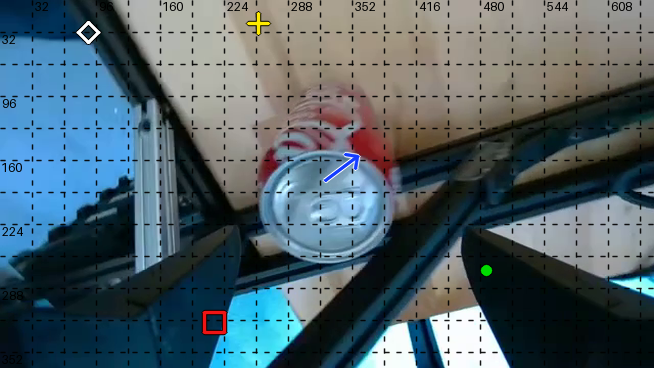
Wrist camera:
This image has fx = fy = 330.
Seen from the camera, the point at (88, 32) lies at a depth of 23.3 cm.
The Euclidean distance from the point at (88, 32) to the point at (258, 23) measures 12.4 cm.
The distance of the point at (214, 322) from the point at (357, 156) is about 7.8 cm.
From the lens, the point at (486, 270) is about 10.0 cm away.
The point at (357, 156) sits 13.2 cm from the camera.
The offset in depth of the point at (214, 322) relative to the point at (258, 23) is -13.8 cm.
